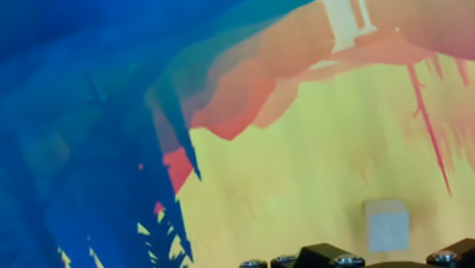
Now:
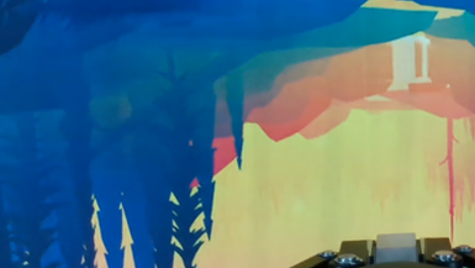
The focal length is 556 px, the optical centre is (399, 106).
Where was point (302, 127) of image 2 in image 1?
[253, 118]
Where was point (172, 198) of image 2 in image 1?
[140, 229]
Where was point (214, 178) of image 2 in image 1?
[176, 197]
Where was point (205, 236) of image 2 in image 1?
[187, 259]
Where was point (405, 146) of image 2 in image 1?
[369, 107]
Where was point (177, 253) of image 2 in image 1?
out of view
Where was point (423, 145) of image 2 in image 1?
[389, 100]
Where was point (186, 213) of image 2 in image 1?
[160, 240]
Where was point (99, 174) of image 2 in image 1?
[57, 225]
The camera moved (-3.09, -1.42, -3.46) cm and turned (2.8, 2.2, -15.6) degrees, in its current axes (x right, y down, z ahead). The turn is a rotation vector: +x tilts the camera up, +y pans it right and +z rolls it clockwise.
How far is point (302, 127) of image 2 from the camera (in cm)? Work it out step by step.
In image 1: (253, 118)
Lens distortion: small
Without the rotation = (253, 118) rotated by (-2.8, -2.2, 15.6) degrees = (229, 102)
Parallax in x = 229 - 302 = -73 px
Pixels from centre = 229 - 399 = -170 px
Depth = (focal length * move right - pixels from centre * move ahead) / parallax = (556 * (-3.09) - (-170) * (-3.46)) / (-73) = (-1718.04 - 588.2) / (-73) = -2306.24 / (-73) = 31.6 cm
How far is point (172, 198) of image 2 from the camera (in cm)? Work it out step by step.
In image 1: (140, 229)
Lens distortion: small
Without the rotation = (140, 229) rotated by (-2.8, -2.2, 15.6) degrees = (83, 181)
Parallax in x = 83 - 172 = -89 px
Pixels from centre = 83 - 399 = -316 px
Depth = (focal length * move right - pixels from centre * move ahead) / parallax = (556 * (-3.09) - (-316) * (-3.46)) / (-89) = (-1718.04 - 1093.36) / (-89) = -2811.4 / (-89) = 31.6 cm
